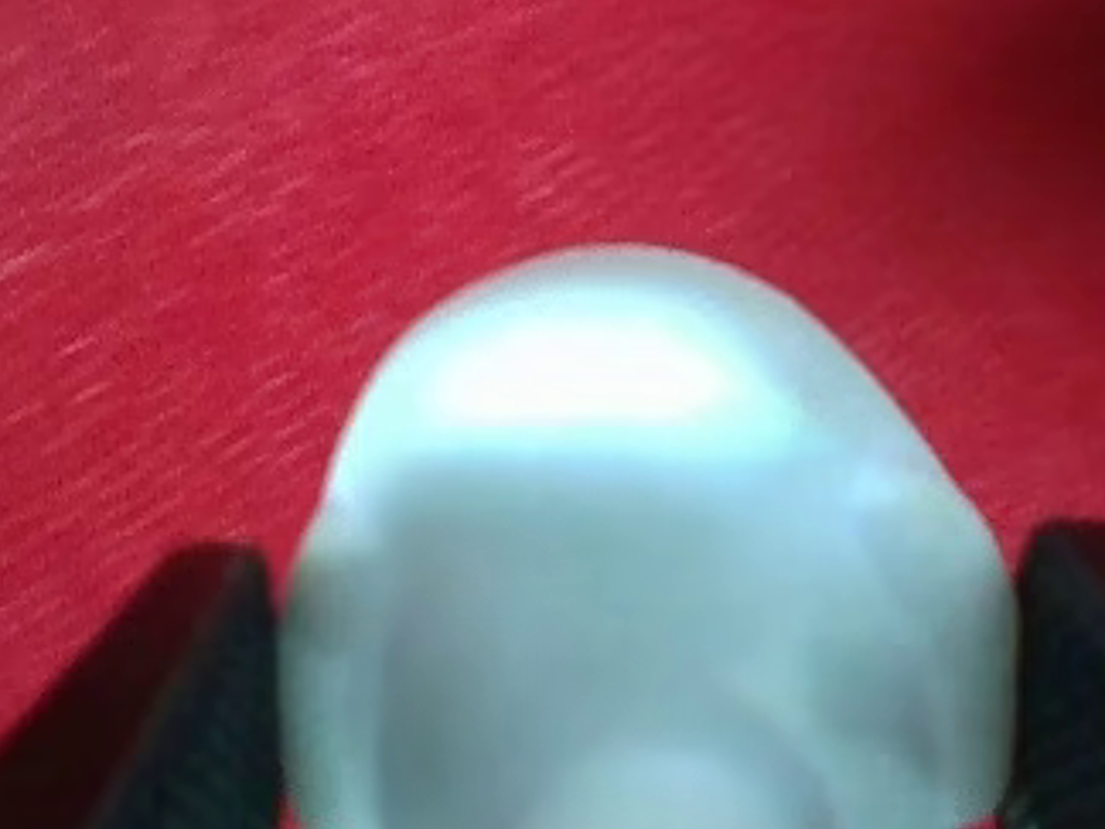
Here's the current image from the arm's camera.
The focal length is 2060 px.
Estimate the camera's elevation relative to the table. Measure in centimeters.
roughly 22 centimeters
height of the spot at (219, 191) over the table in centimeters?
roughly 0 centimeters
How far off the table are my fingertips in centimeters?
roughly 11 centimeters
